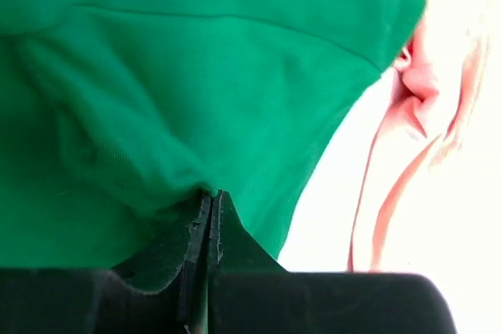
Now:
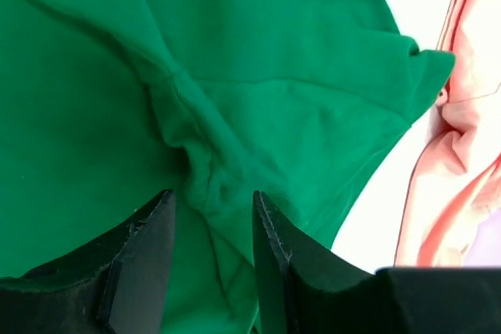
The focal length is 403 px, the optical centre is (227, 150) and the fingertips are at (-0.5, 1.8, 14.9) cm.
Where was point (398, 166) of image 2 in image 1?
[361, 134]
